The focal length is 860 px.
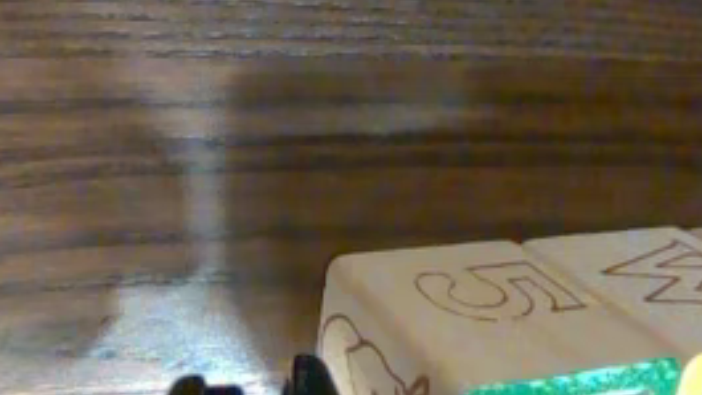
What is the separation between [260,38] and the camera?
0.10 metres

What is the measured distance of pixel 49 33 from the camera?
3.49 inches

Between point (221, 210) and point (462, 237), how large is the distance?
1.44 inches

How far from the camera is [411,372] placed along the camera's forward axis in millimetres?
97

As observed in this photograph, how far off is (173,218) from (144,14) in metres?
0.03

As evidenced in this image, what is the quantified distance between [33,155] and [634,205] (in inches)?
3.53

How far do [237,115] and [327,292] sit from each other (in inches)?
1.07

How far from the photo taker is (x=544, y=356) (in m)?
0.10

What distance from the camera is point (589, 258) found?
0.12 m

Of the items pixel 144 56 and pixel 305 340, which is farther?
pixel 305 340

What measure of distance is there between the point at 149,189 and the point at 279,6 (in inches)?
1.04

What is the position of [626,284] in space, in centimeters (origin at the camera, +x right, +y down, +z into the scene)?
(3.4, 1.1, 11.7)

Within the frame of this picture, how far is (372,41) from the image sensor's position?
4.21 inches

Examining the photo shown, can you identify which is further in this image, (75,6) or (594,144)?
(594,144)

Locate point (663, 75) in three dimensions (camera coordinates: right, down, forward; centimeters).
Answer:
(4.5, -1.8, 13.0)

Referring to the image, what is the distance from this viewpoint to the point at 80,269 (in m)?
0.10

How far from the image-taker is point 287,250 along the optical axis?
112 mm

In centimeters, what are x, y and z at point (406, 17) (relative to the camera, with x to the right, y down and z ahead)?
(0.7, -2.3, 10.8)

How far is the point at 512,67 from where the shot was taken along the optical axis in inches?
4.64

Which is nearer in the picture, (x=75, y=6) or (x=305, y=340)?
(x=75, y=6)

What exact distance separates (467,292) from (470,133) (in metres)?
0.02
